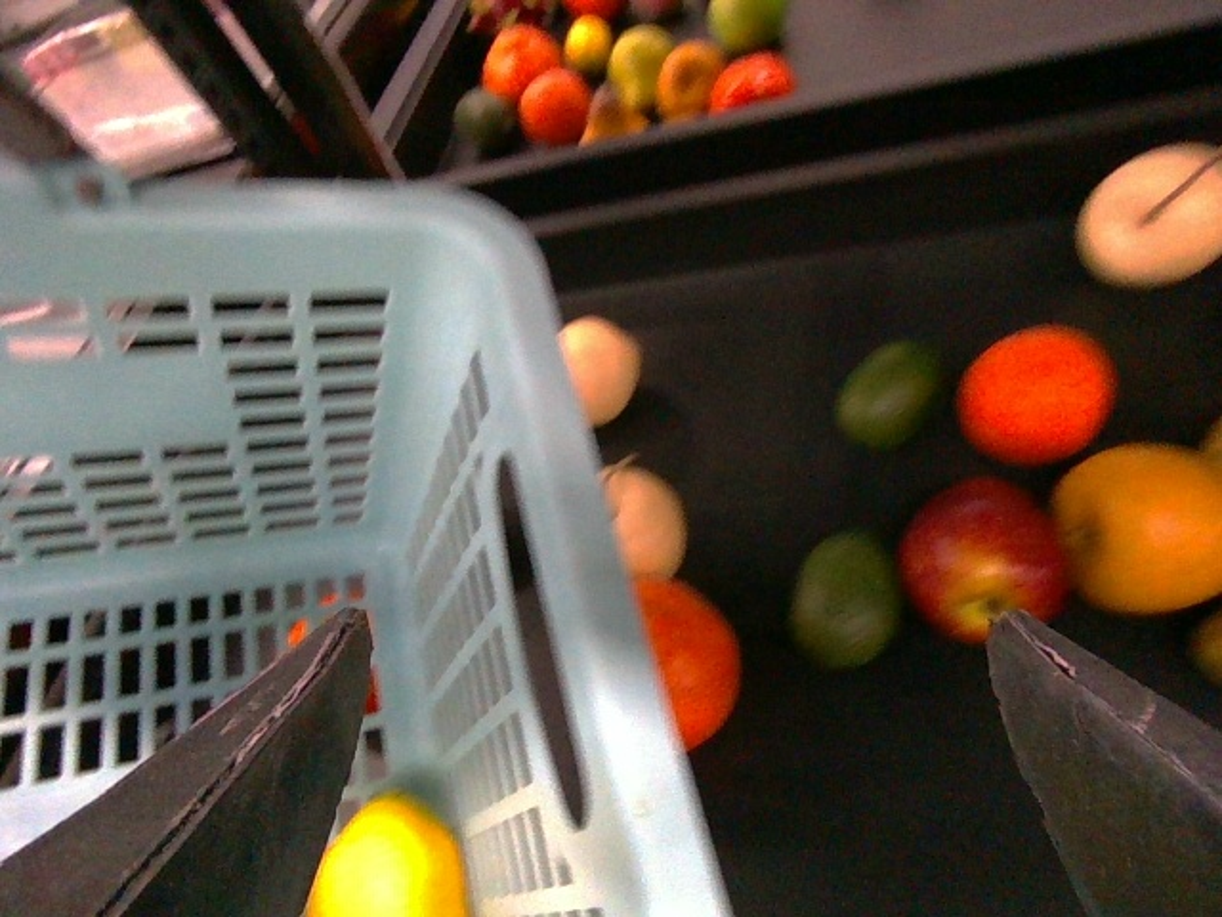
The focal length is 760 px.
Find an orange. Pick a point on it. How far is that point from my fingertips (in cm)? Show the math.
Where the fingertips would meet: pixel (671, 638), depth ~ 10.0 cm
Orange: pixel (1032, 392), depth ~ 43.8 cm
Forward = object depth - fingertip depth = 43.8 - 10.0 = 33.8 cm
Right of the fingertips ~ 23.6 cm
Down from the fingertips ~ -6.6 cm
Distance = sqrt(forward**2 + right**2 + down**2) = sqrt(33.8**2 + 23.6**2 + (-6.6)**2) = 41.7 cm
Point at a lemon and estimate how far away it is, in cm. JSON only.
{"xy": [392, 870], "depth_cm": 28.9}
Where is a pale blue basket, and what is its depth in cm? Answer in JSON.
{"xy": [575, 554], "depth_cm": 18.5}
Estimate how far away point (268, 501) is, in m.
0.327
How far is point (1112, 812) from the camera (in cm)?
7.8
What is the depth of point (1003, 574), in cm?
38.3
